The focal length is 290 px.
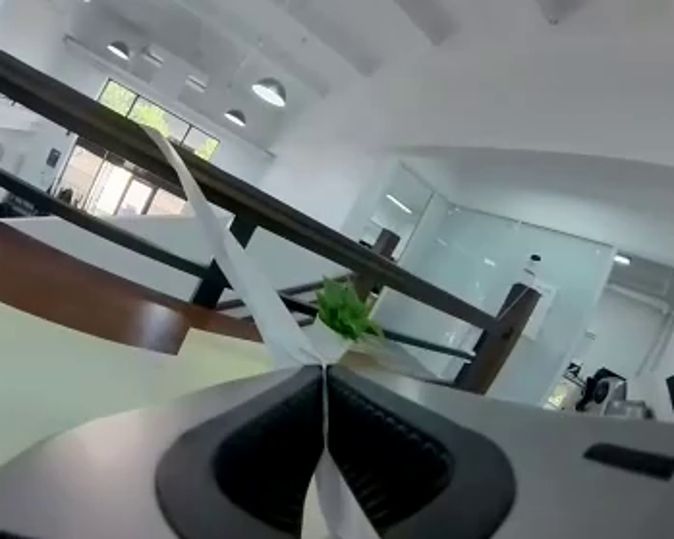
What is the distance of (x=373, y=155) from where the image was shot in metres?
3.477

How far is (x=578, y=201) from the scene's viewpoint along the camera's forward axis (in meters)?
2.772

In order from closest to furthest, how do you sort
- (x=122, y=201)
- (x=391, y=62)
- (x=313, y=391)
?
1. (x=313, y=391)
2. (x=391, y=62)
3. (x=122, y=201)

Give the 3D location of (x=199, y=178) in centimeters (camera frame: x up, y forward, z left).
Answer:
(18.5, 55.1, 28.7)

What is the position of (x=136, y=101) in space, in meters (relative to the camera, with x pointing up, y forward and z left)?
(3.208, 4.398, 3.956)

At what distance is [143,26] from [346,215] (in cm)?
549.1

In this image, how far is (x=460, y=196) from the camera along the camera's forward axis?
169.25 inches

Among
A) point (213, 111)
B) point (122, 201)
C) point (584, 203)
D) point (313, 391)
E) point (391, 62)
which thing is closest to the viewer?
point (313, 391)

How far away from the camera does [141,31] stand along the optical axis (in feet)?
12.434

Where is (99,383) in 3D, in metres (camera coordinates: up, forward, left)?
(-0.140, 0.272, 0.268)

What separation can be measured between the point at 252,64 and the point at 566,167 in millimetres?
5272

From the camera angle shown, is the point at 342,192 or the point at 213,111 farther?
the point at 213,111

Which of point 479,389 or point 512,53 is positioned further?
point 512,53

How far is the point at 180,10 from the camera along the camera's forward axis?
333.0 centimetres

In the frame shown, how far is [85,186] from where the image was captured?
13.538 feet

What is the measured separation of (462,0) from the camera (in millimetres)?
2139

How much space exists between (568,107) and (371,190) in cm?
234.1

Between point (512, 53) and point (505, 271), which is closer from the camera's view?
point (512, 53)

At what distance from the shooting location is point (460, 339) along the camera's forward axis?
354.9 centimetres

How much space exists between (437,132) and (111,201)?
536.7 cm

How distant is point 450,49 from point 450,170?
1.621 m

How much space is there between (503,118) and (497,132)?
0.443 ft

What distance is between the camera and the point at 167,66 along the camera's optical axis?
4.374 metres
